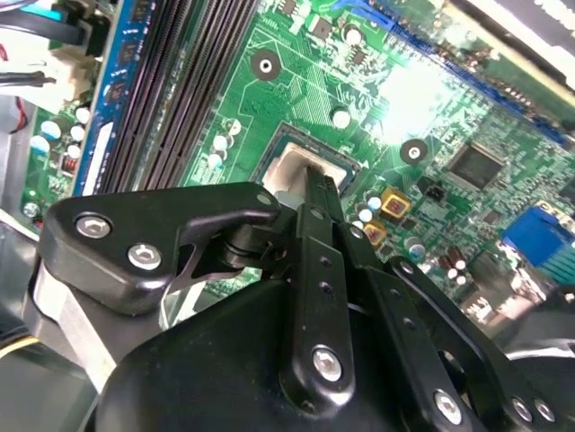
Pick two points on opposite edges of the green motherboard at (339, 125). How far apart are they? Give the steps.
Real size ≈ 15.4 cm
Opposite edges: (228, 80), (532, 204)
Size in pixels = √((532 - 228)² + (204 - 80)²) = 328 px
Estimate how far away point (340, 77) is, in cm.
14.6
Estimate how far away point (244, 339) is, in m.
0.069
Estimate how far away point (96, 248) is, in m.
0.068
